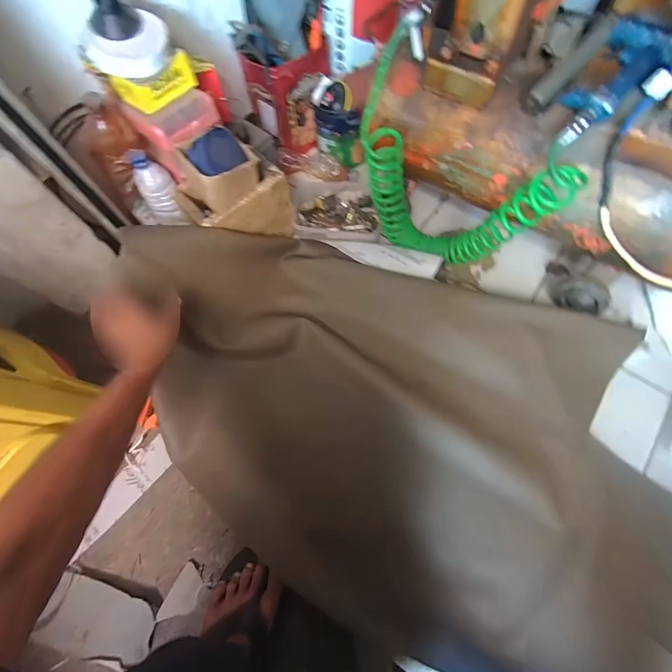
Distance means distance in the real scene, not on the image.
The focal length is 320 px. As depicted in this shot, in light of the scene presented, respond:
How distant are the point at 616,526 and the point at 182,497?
0.75 meters

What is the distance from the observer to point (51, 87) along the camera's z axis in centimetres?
56.1

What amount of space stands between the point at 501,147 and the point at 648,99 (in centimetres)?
17.3

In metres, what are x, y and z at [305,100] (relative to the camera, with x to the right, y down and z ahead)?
(-0.074, -0.564, 0.762)

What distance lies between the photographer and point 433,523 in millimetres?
553

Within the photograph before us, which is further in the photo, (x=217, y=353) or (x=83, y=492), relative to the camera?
(x=217, y=353)

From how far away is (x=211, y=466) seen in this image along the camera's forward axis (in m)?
0.58

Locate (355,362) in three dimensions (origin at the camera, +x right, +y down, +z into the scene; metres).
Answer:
(0.040, 0.056, 0.663)

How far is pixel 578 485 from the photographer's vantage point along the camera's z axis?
1.831 ft

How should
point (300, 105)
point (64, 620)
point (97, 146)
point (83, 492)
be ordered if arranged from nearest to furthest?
point (83, 492)
point (64, 620)
point (97, 146)
point (300, 105)

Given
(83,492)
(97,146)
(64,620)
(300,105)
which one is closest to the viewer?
(83,492)

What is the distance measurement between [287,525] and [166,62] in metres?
0.84

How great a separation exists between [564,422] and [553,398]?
0.05 m

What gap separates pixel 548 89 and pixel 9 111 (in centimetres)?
80.0

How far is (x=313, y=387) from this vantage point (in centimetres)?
66.2

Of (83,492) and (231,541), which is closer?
(83,492)

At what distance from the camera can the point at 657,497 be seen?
0.53 metres

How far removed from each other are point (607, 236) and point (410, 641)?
699 millimetres

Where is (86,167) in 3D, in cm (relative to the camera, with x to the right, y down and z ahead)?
(-50.0, -33.7, 63.7)

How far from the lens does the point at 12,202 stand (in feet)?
1.63

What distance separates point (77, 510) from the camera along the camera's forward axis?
0.995 feet

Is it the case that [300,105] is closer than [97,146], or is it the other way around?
[97,146]

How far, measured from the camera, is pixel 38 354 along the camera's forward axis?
1.835 feet
